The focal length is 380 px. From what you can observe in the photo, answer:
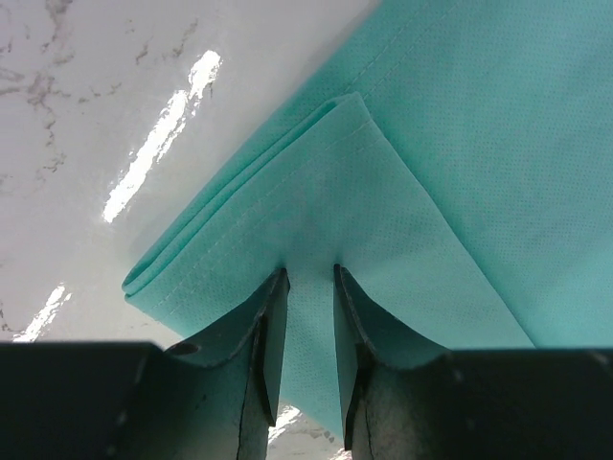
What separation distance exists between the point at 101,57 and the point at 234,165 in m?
0.052

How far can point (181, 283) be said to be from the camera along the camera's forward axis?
146mm

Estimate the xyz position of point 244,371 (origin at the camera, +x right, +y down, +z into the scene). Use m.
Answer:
(-0.012, 0.025, 0.067)

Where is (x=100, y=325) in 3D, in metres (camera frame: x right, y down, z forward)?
(-0.088, 0.039, 0.154)

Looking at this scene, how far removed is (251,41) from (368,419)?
110mm

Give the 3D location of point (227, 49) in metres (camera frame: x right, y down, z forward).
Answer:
(-0.027, -0.057, 0.117)

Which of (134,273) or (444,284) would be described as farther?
(444,284)

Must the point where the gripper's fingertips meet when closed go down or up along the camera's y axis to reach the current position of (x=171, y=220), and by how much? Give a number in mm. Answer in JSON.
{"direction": "up", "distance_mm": 23}

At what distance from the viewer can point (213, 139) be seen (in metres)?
0.128

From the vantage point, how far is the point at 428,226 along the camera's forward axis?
151 mm

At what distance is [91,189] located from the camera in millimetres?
131

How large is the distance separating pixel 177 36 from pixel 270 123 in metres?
0.038

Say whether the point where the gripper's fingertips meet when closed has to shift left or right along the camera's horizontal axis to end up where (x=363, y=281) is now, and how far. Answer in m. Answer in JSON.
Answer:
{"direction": "right", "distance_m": 0.024}

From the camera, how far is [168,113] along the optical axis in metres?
0.123

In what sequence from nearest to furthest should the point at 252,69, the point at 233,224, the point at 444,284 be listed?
the point at 252,69
the point at 233,224
the point at 444,284

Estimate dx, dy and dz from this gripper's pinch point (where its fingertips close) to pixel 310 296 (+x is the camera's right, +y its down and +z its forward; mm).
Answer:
(1, 9, 11)

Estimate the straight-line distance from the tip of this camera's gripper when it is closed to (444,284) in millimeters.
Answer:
62

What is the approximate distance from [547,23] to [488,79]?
0.079 ft

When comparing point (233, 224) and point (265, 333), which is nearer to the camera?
point (265, 333)

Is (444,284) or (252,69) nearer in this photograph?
(252,69)

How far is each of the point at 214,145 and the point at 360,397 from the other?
0.093m

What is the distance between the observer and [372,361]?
0.223 ft

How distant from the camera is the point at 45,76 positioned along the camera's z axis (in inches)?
4.54

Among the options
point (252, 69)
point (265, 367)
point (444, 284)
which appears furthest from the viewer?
point (444, 284)

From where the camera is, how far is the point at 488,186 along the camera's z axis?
0.488ft

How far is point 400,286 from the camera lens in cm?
16.3

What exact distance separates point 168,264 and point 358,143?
85mm
